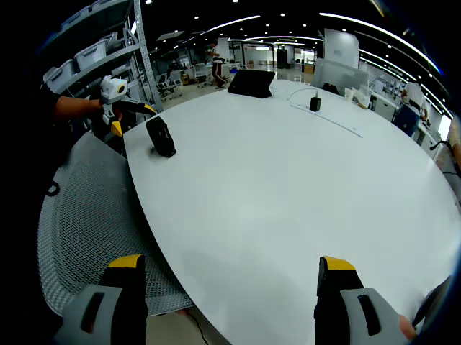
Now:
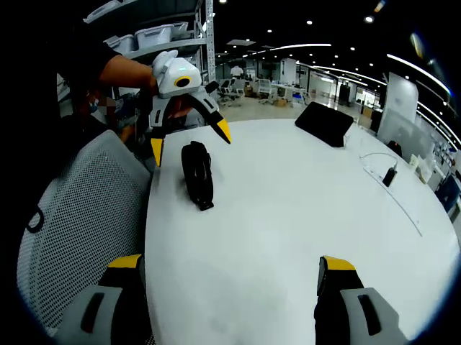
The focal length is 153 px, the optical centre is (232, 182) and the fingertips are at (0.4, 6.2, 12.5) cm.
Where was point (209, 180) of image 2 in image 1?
[170, 138]
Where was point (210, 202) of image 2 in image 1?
[173, 149]
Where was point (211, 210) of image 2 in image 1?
[176, 156]
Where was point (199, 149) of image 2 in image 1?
[158, 120]
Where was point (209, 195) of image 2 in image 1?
[172, 146]
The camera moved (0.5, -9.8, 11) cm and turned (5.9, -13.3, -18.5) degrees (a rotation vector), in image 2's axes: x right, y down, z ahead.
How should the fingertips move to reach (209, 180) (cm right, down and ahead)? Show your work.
Match in image 1: (170, 138)
Lens distortion: too large to triangulate
Estimated depth ≈ 25.1 cm
Right of the camera = (x − centre x) × depth / focal length = (209 − 232) × 25.1 / 153 = -3.8 cm
Down from the camera = (y − centre y) × depth / focal length = (180 − 182) × 25.1 / 153 = -0.3 cm
Offset = (right, down, depth) − fingertips = (-3.8, -0.3, 25.1) − (0.4, 6.2, 12.5) = (-4.2, -6.5, 12.6) cm
Between the fingers? no
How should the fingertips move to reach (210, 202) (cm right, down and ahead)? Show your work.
Match in image 1: (173, 149)
Lens distortion: too large to triangulate
Estimated depth ≈ 25.2 cm
Right of the camera = (x − centre x) × depth / focal length = (210 − 232) × 25.2 / 153 = -3.6 cm
Down from the camera = (y − centre y) × depth / focal length = (202 − 182) × 25.2 / 153 = 3.3 cm
Offset = (right, down, depth) − fingertips = (-3.6, 3.3, 25.2) − (0.4, 6.2, 12.5) = (-4.0, -2.9, 12.7) cm
Between the fingers? no
